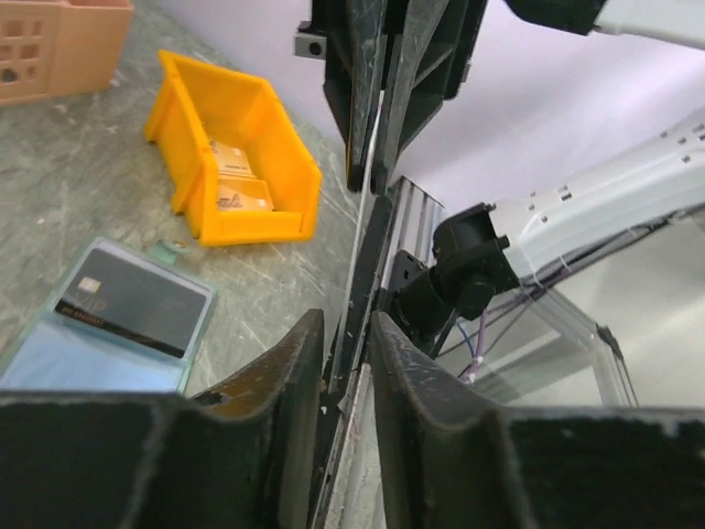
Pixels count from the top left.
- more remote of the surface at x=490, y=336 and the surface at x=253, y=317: the surface at x=490, y=336
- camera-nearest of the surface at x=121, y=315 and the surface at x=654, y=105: the surface at x=121, y=315
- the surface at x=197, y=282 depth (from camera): 13.2 inches
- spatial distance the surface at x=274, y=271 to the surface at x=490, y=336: 21.2 inches
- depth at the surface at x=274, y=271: 16.6 inches
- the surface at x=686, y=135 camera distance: 12.9 inches
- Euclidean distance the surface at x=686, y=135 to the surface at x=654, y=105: 12.3 inches
